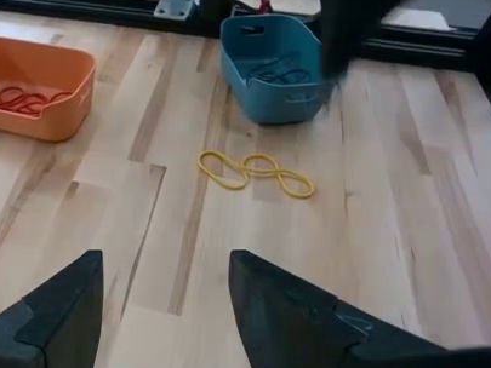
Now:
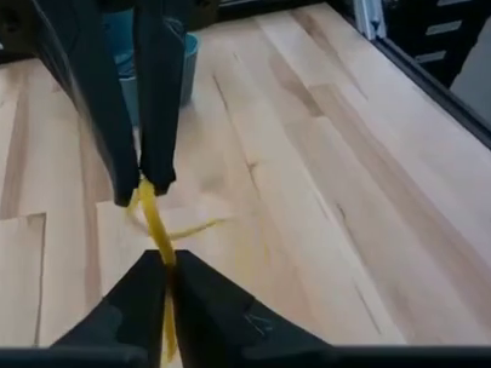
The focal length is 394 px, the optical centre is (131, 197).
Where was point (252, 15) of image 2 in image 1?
[397, 62]
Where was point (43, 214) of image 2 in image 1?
[163, 168]
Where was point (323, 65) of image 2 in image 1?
[446, 131]
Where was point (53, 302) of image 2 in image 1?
[157, 235]
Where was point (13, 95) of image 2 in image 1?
[160, 61]
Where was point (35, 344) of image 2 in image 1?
[136, 259]
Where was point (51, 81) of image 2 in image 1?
[197, 61]
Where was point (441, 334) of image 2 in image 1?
out of view
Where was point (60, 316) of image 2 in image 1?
[159, 249]
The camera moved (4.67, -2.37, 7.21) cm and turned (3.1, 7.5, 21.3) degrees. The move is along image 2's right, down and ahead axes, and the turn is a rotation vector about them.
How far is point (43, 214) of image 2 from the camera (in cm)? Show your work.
Same point in image 1: (163, 168)
Lens distortion: small
With the camera's turn undone = (163, 168) rotated by (-3.1, -7.5, -21.3) degrees = (104, 189)
Disparity in x = 104 - 43 = 61 px
Pixels from centre = 104 - 131 = -27 px
Depth = (focal length * move right - pixels from centre * move ahead) / disparity = (394 * 4.67 - (-27) * 7.21) / 61 = (1839.98 - (-194.67)) / 61 = 2034.65 / 61 = 33.4 cm
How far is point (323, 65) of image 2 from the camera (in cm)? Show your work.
Same point in image 1: (446, 131)
Lens distortion: small
With the camera's turn undone = (446, 131) rotated by (-3.1, -7.5, -21.3) degrees = (331, 67)
Disparity in x = 331 - 323 = 8 px, too small to triangulate
Depth ≈ 41.8 cm
